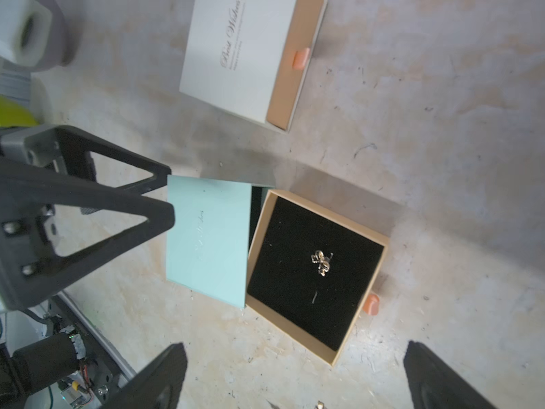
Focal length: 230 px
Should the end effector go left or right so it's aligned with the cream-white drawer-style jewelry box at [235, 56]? Left.
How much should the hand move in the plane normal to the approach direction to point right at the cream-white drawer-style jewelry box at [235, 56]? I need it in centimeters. Left: 4.7 cm, then up: 11.1 cm.
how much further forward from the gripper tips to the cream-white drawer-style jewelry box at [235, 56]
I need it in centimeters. 13.5 cm.
